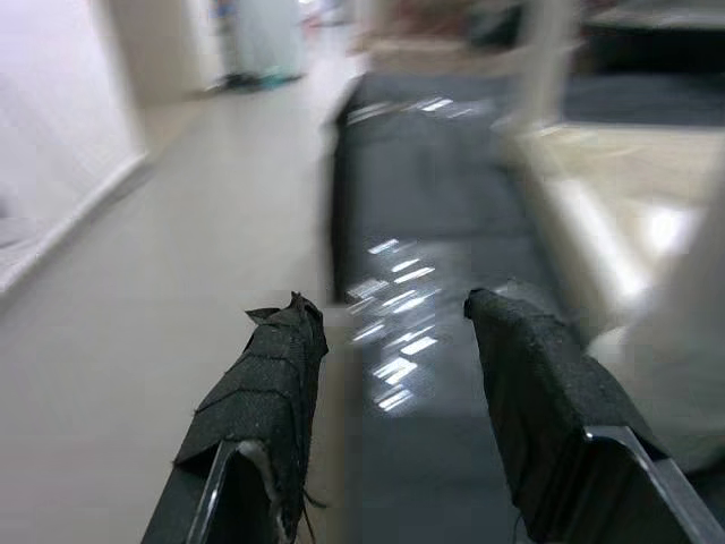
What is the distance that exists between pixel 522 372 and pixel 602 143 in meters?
0.42

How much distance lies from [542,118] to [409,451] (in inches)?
13.99

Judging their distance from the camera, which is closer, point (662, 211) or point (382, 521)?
point (382, 521)

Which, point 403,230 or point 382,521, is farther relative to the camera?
point 403,230

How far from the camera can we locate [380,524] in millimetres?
164

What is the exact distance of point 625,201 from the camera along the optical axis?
1.236 ft

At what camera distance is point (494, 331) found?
0.09 metres

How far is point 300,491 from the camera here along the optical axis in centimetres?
7.6

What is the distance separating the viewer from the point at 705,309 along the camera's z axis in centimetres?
15.1

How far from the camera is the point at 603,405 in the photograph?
63 millimetres

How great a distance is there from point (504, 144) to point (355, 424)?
354 mm

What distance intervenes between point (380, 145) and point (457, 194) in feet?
0.45

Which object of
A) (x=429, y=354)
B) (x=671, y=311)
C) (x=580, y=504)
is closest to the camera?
(x=580, y=504)

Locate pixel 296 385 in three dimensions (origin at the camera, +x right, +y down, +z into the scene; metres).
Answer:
(-0.011, 0.018, 0.073)

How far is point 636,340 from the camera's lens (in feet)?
0.57

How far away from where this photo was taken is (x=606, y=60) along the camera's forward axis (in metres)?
0.88

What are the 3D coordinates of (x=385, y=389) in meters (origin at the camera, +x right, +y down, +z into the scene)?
(0.008, 0.055, 0.216)

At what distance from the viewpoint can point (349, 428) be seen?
204 millimetres

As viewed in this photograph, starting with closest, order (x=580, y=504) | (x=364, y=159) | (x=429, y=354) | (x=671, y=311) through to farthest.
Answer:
1. (x=580, y=504)
2. (x=671, y=311)
3. (x=429, y=354)
4. (x=364, y=159)

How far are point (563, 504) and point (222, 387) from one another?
5.3 centimetres

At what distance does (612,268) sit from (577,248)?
0.115 ft

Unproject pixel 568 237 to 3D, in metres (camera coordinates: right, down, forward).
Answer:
(0.141, -0.025, 0.323)

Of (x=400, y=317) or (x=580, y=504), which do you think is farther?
(x=400, y=317)
